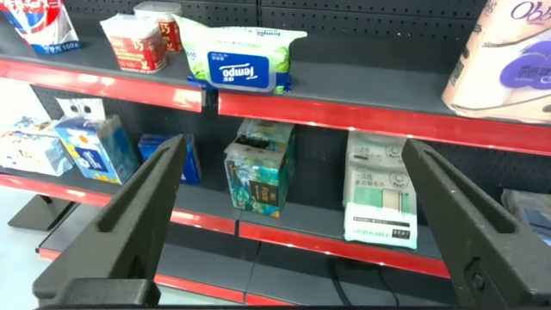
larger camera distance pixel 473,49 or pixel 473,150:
pixel 473,150
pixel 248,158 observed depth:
641 mm
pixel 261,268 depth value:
1002 mm
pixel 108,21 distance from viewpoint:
483 mm
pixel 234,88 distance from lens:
463 mm
